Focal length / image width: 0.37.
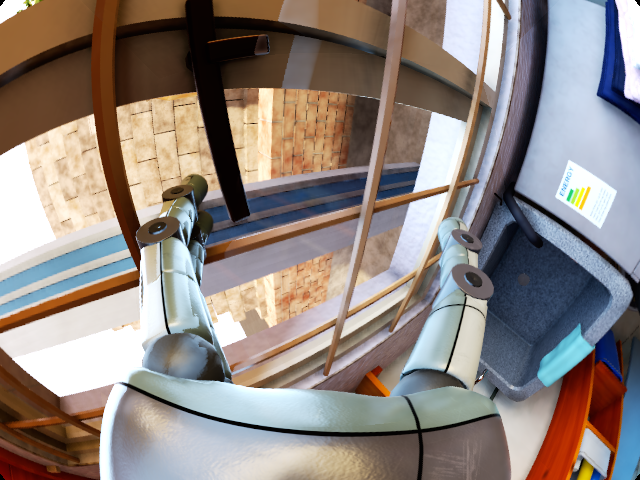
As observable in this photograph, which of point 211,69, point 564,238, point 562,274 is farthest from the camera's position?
point 562,274

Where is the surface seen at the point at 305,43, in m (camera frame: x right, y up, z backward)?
(-0.010, 0.134, -0.124)

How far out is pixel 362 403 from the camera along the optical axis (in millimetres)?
33

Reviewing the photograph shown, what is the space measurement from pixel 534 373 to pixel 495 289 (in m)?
0.37

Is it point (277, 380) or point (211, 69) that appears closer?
point (211, 69)

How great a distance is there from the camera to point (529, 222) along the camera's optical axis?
43.6cm

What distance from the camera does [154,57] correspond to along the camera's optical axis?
0.262 ft

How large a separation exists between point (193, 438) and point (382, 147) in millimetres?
188

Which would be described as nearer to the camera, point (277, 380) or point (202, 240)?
point (202, 240)

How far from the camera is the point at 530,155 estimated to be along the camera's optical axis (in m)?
0.40

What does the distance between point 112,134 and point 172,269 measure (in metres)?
0.07

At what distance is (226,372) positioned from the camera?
60 millimetres

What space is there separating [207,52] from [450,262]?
0.491 ft

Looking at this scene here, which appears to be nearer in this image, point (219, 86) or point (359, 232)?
point (219, 86)

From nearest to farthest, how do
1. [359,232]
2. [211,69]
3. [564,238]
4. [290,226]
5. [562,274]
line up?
[211,69] → [290,226] → [359,232] → [564,238] → [562,274]

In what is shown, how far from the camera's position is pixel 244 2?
0.253ft

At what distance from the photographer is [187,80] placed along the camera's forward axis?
10.0cm

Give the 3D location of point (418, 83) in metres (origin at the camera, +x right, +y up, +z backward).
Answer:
(0.104, 0.165, -0.199)

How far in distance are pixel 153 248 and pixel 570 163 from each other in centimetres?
70.3

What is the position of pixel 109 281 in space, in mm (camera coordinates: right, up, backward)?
(-131, -26, -106)

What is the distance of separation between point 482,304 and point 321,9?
179 millimetres

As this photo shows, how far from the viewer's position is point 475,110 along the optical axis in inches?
8.96

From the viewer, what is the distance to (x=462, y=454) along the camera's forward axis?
21mm
